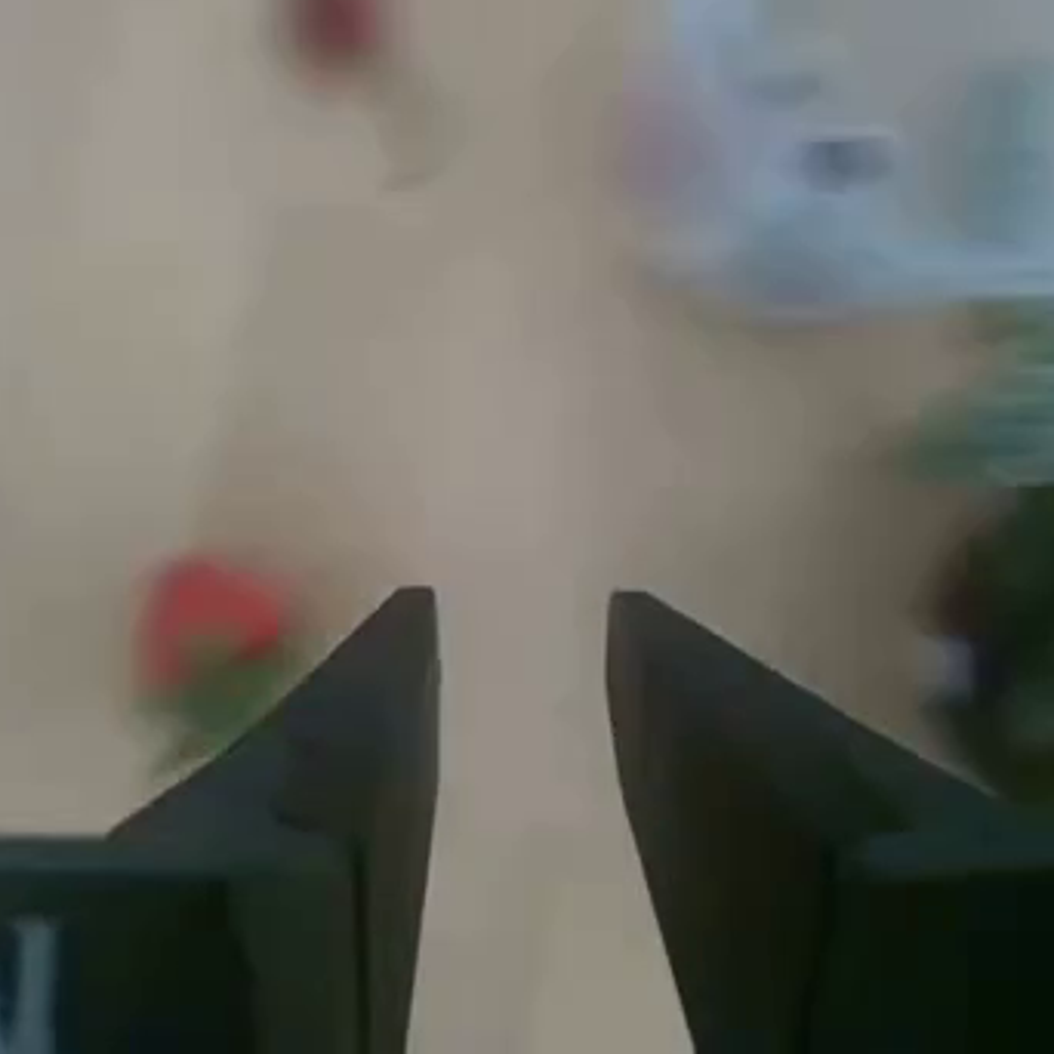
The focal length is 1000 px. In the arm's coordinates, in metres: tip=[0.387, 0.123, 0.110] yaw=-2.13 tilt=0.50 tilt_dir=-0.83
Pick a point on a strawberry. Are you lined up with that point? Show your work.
Strawberry: pixel (211, 624)
Going straight down, the gripper lands at: (395, 643)
Error right in the image ≈ -0.041 m
Error up in the image ≈ 0.004 m
Image right, in the arm's axes = (cos(yaw), sin(yaw)) = (cos(-2.13), sin(-2.13)) = (-0.531, -0.848)
Image up, in the arm's axes = (-sin(yaw), cos(yaw)) = (0.848, -0.531)
Move = error right × image right + error up × image up = -0.041 × (-0.531, -0.848) + 0.004 × (0.848, -0.531) = (0.025, 0.033) m
New position = tip + move = (0.387, 0.123) + (0.025, 0.033) = (0.412, 0.156) m
Distance to move = √(0.025² + 0.033²) = 0.041 m
Lined up (within 0.02 m)? 0.041 ≥ 0.02, so no
